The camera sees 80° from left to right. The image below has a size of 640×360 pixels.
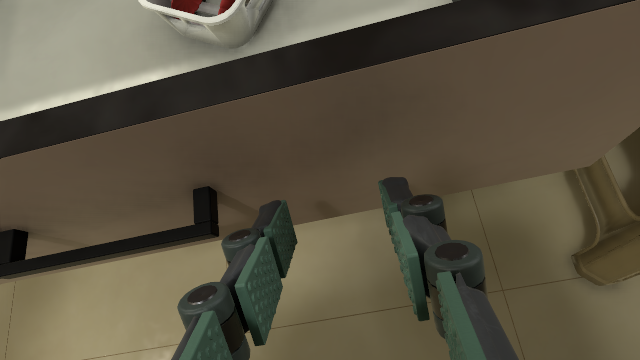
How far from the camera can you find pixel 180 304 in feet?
0.375

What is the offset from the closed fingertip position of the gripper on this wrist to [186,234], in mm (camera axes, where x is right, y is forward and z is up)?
(-77, 31, -6)

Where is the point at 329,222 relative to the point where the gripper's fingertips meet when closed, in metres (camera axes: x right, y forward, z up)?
(0.016, 0.748, -0.080)

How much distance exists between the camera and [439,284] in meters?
0.098

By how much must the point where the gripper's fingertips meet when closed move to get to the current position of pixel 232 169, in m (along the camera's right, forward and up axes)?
(-0.051, 0.024, 0.028)

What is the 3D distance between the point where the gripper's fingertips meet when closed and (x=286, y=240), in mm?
23

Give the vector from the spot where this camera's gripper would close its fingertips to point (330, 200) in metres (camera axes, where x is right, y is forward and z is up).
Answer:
(0.000, 0.096, 0.008)

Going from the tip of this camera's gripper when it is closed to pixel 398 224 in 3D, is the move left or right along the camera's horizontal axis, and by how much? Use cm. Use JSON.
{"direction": "right", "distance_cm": 2.1}

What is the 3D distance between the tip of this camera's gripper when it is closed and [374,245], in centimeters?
73.1

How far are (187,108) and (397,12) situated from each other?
0.808 feet

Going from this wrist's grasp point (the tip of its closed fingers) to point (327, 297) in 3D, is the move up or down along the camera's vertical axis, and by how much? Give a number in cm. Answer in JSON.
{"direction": "down", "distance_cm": 24.2}

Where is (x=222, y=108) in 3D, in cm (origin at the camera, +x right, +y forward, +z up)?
(-3.6, 14.2, 2.7)

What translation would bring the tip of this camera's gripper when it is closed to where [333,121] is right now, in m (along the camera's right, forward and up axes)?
(-0.001, -0.006, 0.048)

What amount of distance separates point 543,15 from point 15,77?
0.469m

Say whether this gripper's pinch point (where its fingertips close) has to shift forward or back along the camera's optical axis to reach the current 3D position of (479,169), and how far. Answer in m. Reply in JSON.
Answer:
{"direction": "forward", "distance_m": 0.083}

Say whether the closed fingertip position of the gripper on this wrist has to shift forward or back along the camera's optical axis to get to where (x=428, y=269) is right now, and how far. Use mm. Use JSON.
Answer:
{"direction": "back", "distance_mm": 63}

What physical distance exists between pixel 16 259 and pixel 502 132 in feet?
0.922

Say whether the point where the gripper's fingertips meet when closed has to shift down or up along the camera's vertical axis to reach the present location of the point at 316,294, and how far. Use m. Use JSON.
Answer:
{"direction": "down", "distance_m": 0.238}

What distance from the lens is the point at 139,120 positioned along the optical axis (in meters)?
0.143

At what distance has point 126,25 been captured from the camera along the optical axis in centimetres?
38.3
